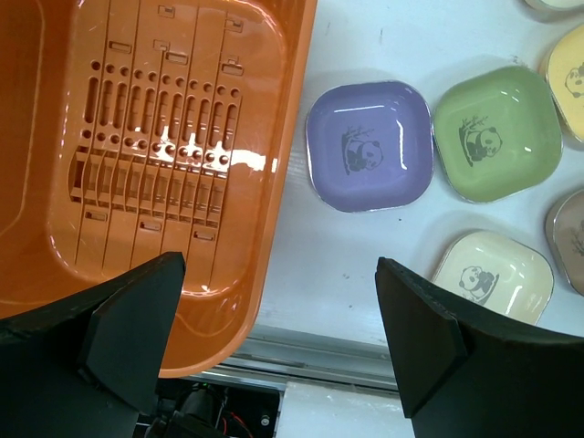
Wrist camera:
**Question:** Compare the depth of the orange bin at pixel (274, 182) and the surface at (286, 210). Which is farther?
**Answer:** surface at (286, 210)

